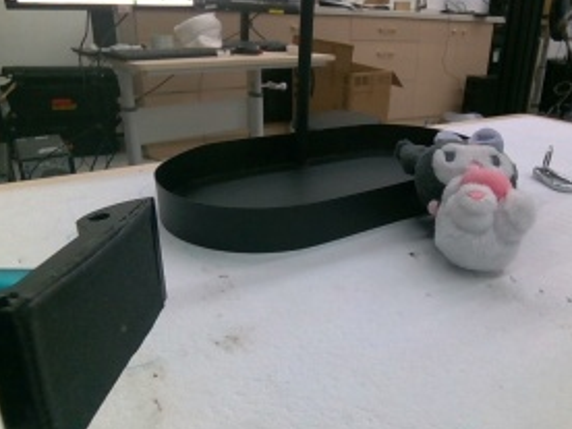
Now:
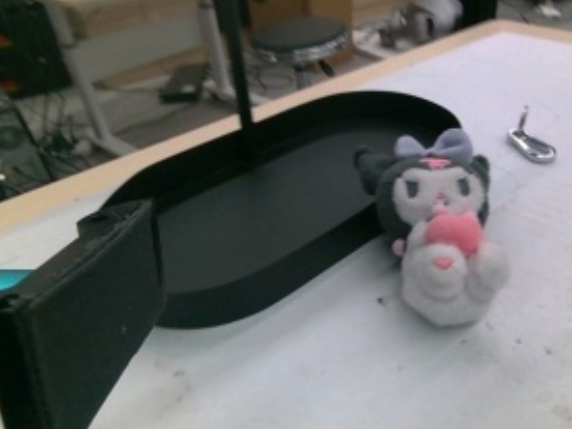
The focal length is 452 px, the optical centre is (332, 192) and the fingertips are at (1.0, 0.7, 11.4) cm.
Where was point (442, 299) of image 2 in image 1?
[473, 231]
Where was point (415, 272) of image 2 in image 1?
[449, 209]
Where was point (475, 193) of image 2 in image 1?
[505, 167]
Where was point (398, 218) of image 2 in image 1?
[435, 179]
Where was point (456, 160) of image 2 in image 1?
[490, 144]
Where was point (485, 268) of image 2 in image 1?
[514, 205]
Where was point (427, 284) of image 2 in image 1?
[461, 214]
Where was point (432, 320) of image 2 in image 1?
[460, 265]
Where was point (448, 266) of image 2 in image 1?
[481, 197]
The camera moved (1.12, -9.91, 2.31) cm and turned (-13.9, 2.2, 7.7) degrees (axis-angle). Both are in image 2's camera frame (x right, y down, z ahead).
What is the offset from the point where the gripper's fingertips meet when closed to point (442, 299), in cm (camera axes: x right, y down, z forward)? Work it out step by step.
In image 1: (473, 231)
Lens distortion: small
With the camera's turn undone = (473, 231) rotated by (13.9, -2.2, -7.7) degrees = (452, 103)
Parallax in y = 103 − 299 = -196 px
Pixels from centre = 103 − 192 = -89 px
Depth = (focal length × move down − pixels from centre × move ahead) / parallax = (452 × (-9.91) − (-89) × 2.31) / (-196) = (-4479.32 − (-205.59)) / (-196) = -4273.73 / (-196) = 21.8 cm
Right of the camera = (x − centre x) × depth / focal length = (442 − 332) × 21.8 / 452 = 5.3 cm
Down from the camera = (y − centre y) × depth / focal length = (299 − 192) × 21.8 / 452 = 5.2 cm
Offset = (right, down, depth) − fingertips = (5.3, 5.2, 21.8) − (1.0, 0.7, 11.4) = (4.3, 4.5, 10.4) cm
Between the fingers? no
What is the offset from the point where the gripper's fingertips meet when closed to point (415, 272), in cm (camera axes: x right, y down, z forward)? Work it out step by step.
In image 1: (449, 209)
Lens distortion: small
With the camera's turn undone = (449, 209) rotated by (13.9, -2.2, -7.7) degrees = (427, 84)
Parallax in y = 84 − 272 = -188 px
Pixels from centre = 84 − 192 = -108 px
Depth = (focal length × move down − pixels from centre × move ahead) / parallax = (452 × (-9.91) − (-108) × 2.31) / (-188) = (-4479.32 − (-249.48)) / (-188) = -4229.84 / (-188) = 22.5 cm
Right of the camera = (x − centre x) × depth / focal length = (415 − 332) × 22.5 / 452 = 4.1 cm
Down from the camera = (y − centre y) × depth / focal length = (272 − 192) × 22.5 / 452 = 4.0 cm
Offset = (right, down, depth) − fingertips = (4.1, 4.0, 22.5) − (1.0, 0.7, 11.4) = (3.1, 3.3, 11.1) cm
Between the fingers? no
